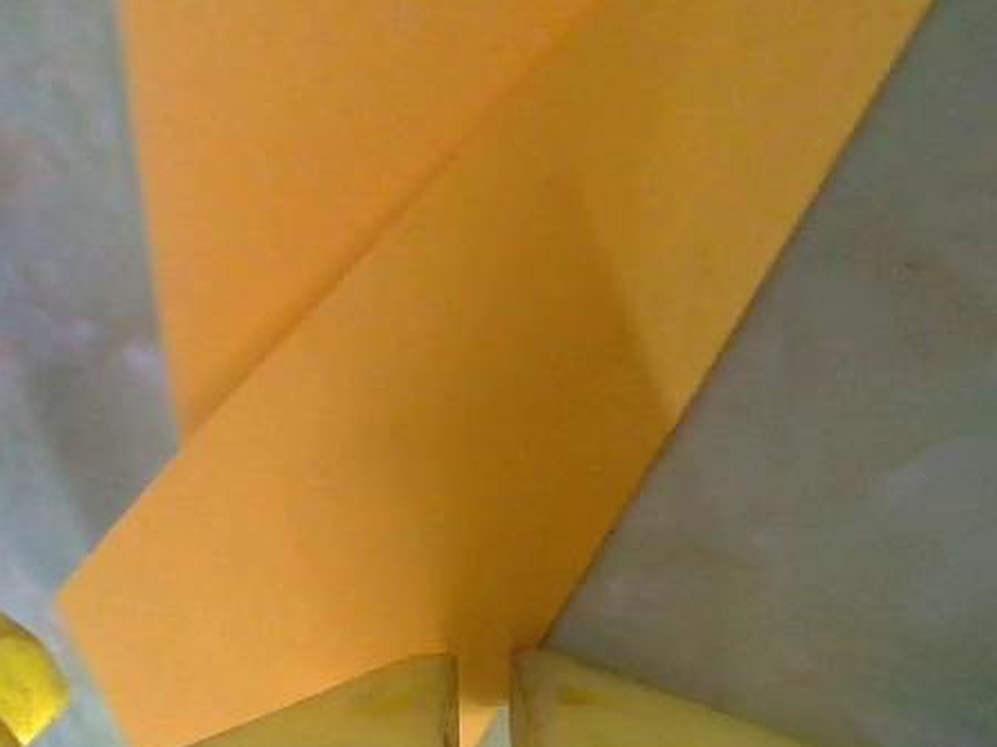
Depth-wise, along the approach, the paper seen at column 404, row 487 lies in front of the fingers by 0.009 m.
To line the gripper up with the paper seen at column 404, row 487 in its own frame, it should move 0.008 m to the left and 0.020 m up.
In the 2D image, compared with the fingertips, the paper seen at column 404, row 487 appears higher.
